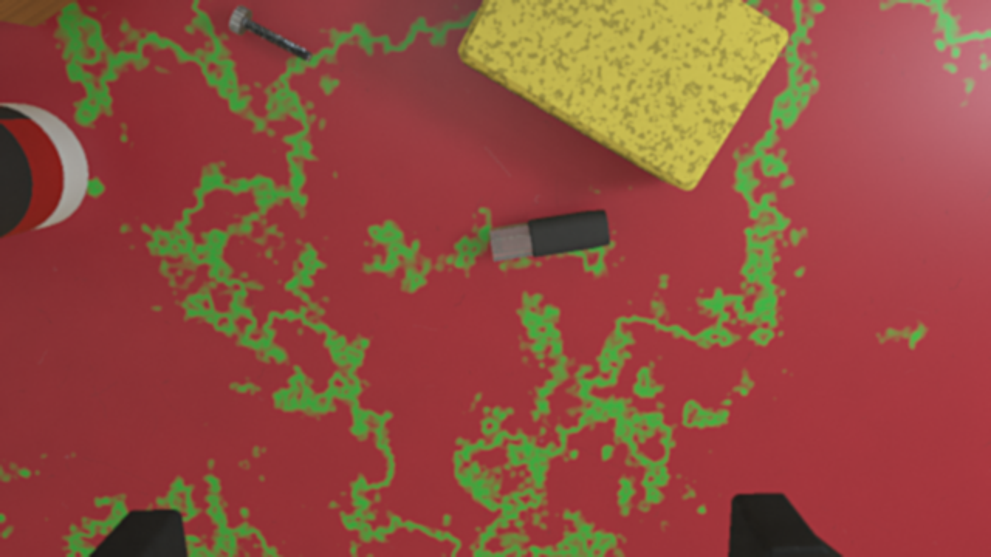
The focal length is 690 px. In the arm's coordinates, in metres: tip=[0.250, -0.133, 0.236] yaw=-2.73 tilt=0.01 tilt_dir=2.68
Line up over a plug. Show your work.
Plug: pixel (552, 235)
Going straight down, the gripper lands at: (474, 284)
Gap right in the image ≈ 0.030 m
Gap up in the image ≈ 0.022 m
Image right, in the arm's axes = (cos(yaw), sin(yaw)) = (cos(-2.73), sin(-2.73)) = (-0.916, -0.400)
Image up, in the arm's axes = (-sin(yaw), cos(yaw)) = (0.400, -0.916)
Move = gap right * image right + gap up * image up = 0.030 * (-0.916, -0.400) + 0.022 * (0.400, -0.916) = (-0.019, -0.032) m
Target = tip + move = (0.250, -0.133) + (-0.019, -0.032) = (0.231, -0.165) m
Distance to move = sqrt((-0.019)^2 + (-0.032)^2) = 0.037 m
Already lined up (within 0.02 m)? 0.037 >= 0.02, so no
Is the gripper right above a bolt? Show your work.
Bolt: pixel (246, 22)
Going straight down, the gripper lands at: (474, 284)
Gap right in the image ≈ -0.076 m
Gap up in the image ≈ 0.099 m
Image right, in the arm's axes = (cos(yaw), sin(yaw)) = (cos(-2.73), sin(-2.73)) = (-0.916, -0.400)
Image up, in the arm's axes = (-sin(yaw), cos(yaw)) = (0.400, -0.916)
Move = gap right * image right + gap up * image up = -0.076 * (-0.916, -0.400) + 0.099 * (0.400, -0.916) = (0.109, -0.060) m
Target = tip + move = (0.250, -0.133) + (0.109, -0.060) = (0.359, -0.193) m
Distance to move = sqrt(0.109^2 + (-0.060)^2) = 0.124 m
Lined up (within 0.02 m)? 0.124 >= 0.02, so no
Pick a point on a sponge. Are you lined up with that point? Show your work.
Sponge: pixel (630, 71)
Going straight down, the gripper lands at: (474, 284)
Gap right in the image ≈ 0.054 m
Gap up in the image ≈ 0.078 m
Image right, in the arm's axes = (cos(yaw), sin(yaw)) = (cos(-2.73), sin(-2.73)) = (-0.916, -0.400)
Image up, in the arm's axes = (-sin(yaw), cos(yaw)) = (0.400, -0.916)
Move = gap right * image right + gap up * image up = 0.054 * (-0.916, -0.400) + 0.078 * (0.400, -0.916) = (-0.018, -0.093) m
Target = tip + move = (0.250, -0.133) + (-0.018, -0.093) = (0.232, -0.226) m
Distance to move = sqrt((-0.018)^2 + (-0.093)^2) = 0.095 m
Lined up (within 0.02 m)? 0.095 >= 0.02, so no
